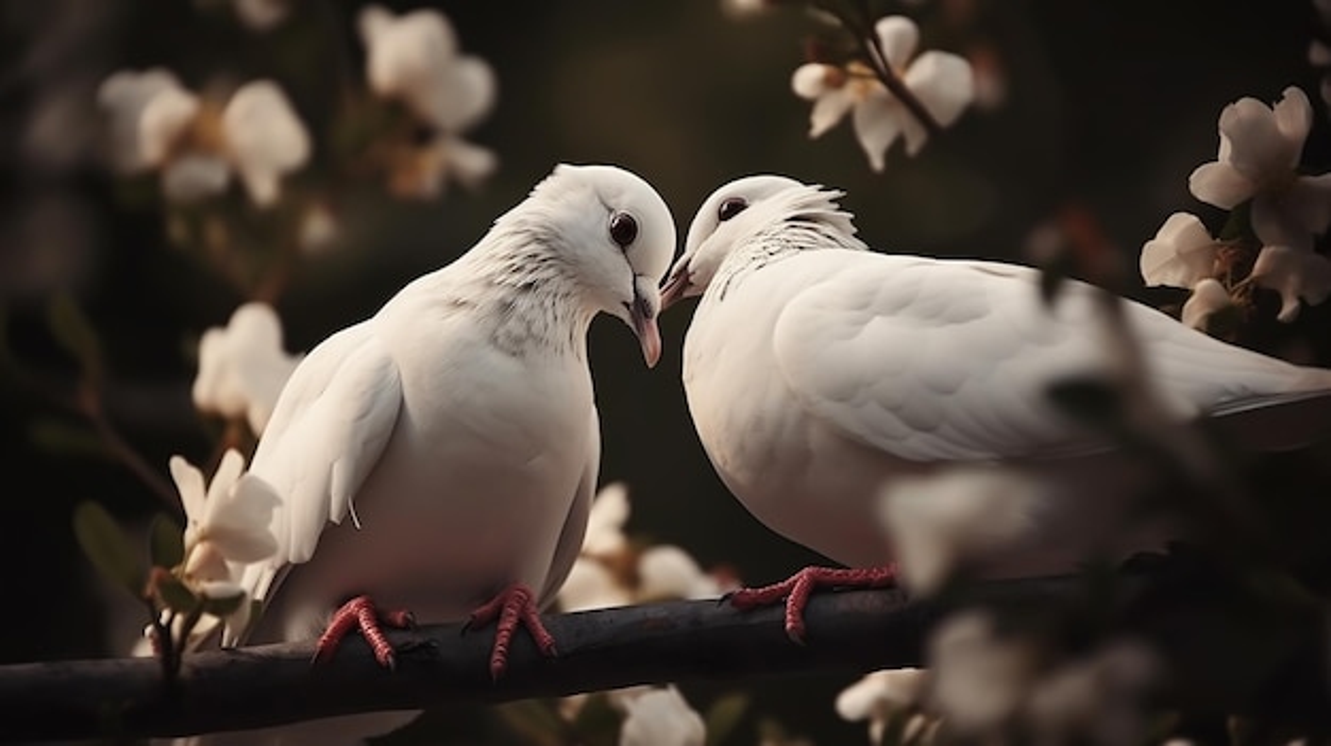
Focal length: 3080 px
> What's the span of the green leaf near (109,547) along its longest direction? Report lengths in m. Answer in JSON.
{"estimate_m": 0.030}
